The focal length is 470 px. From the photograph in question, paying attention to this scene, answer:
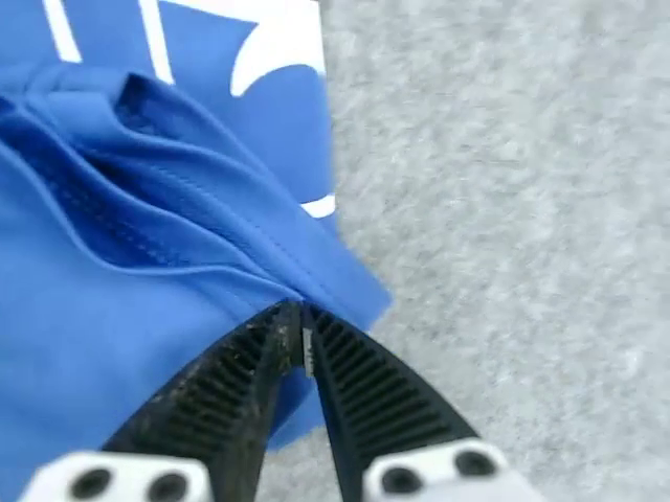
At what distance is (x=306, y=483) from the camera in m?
0.198

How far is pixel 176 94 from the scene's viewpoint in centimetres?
11.8

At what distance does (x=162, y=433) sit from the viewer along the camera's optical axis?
85mm

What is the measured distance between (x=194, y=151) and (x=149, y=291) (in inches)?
1.62

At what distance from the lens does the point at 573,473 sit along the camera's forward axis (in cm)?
24.9

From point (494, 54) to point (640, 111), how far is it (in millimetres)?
69

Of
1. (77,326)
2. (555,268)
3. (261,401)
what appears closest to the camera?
(261,401)

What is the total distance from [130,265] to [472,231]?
117mm

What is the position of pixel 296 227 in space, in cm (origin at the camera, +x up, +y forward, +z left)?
(0.5, 13.5, 0.9)

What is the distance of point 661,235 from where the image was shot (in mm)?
205

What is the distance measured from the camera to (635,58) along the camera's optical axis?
17.0cm

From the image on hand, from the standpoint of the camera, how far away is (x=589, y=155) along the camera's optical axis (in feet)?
0.587

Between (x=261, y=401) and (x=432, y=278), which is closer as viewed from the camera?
(x=261, y=401)

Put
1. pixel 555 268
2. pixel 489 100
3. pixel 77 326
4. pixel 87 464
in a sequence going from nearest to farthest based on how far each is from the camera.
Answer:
pixel 87 464, pixel 77 326, pixel 489 100, pixel 555 268

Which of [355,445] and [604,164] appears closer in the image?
[355,445]

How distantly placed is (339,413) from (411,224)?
9.1 cm

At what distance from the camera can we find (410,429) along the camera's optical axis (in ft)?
0.286

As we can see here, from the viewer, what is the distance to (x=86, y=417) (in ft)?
0.435

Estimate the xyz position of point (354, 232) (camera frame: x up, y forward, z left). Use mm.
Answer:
(4, 163, -9)

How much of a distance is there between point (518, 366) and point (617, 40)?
13.2 cm

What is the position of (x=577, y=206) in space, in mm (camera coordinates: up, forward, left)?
(14, 185, -96)

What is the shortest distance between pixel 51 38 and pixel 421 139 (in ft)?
0.353

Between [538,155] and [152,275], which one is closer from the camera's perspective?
[152,275]
